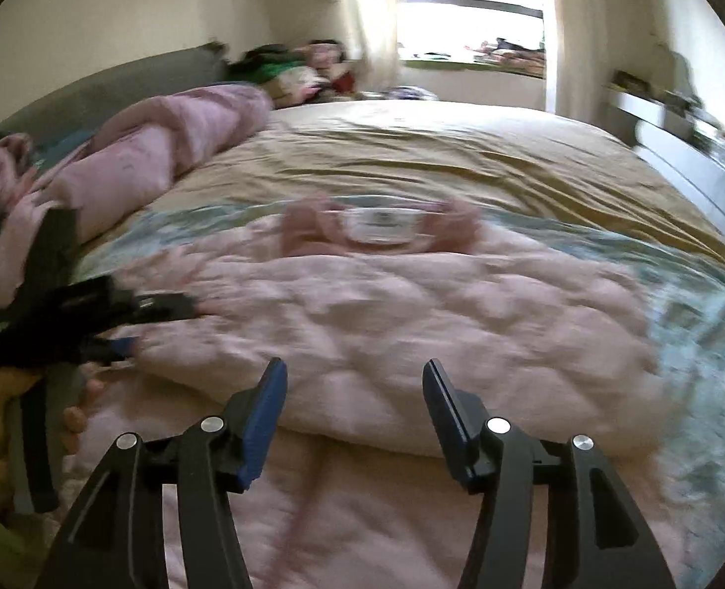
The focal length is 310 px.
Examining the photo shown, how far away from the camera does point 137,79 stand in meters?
0.93

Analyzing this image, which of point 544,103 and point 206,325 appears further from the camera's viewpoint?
point 544,103

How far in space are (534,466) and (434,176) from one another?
20.96 inches

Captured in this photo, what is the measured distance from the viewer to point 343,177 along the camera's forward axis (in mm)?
553

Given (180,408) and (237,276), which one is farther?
(237,276)

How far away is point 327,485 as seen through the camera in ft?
0.51

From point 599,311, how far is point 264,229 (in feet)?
1.24

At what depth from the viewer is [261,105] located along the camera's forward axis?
93.5 cm

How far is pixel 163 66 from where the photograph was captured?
1.06m

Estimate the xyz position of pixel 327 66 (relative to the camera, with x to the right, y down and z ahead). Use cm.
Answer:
(-23.0, -154.0, 162.8)

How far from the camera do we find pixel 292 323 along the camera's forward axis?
0.21 m

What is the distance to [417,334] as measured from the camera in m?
0.19

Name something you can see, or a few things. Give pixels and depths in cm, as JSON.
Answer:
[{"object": "beige sheet", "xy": [406, 148], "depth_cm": 65.6}]

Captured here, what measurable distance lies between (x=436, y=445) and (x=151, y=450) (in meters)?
0.14

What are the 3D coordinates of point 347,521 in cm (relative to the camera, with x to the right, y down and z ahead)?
(-0.8, 12.8, 13.7)

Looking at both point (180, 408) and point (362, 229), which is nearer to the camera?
point (180, 408)

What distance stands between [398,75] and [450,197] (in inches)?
85.00

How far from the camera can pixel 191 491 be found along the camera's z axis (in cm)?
4.9
